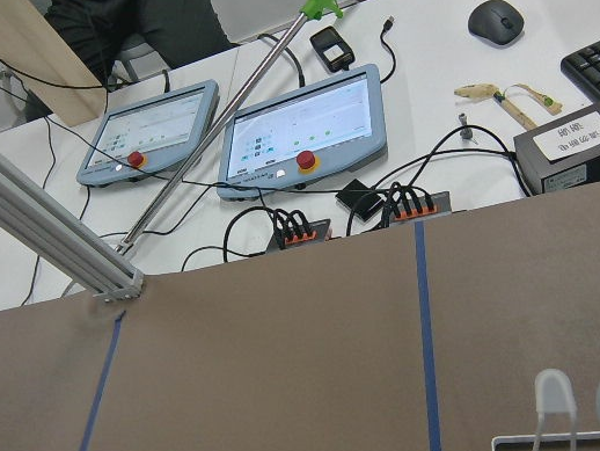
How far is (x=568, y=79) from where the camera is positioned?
76.9 cm

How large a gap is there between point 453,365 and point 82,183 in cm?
88.3

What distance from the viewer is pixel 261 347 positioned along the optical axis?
0.588m

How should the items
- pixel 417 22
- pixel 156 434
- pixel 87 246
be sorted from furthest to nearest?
pixel 417 22 > pixel 87 246 > pixel 156 434

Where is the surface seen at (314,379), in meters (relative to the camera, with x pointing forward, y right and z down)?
(0.537, 0.015, 0.156)

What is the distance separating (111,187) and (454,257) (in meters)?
0.777

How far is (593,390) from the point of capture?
42.4 centimetres

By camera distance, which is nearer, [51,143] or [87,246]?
[87,246]

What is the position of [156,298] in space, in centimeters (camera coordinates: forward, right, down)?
(70.1, -18.5, 9.5)

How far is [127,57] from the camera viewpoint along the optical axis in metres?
1.634

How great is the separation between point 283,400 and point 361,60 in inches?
27.01

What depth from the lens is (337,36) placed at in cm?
105.4

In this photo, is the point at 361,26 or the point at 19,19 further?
the point at 19,19

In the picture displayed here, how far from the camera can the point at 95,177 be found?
1.093 metres

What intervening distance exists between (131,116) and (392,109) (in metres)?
0.595

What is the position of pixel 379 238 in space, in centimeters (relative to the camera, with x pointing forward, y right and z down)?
(60.8, 9.1, 1.5)

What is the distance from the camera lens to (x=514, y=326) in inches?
18.99

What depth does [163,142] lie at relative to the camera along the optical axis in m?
1.069

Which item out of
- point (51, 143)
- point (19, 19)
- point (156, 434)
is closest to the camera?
point (156, 434)

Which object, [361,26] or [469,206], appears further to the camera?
[361,26]

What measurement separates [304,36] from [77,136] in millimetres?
587

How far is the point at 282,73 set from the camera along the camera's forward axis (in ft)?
3.569

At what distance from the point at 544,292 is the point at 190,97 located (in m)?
0.848
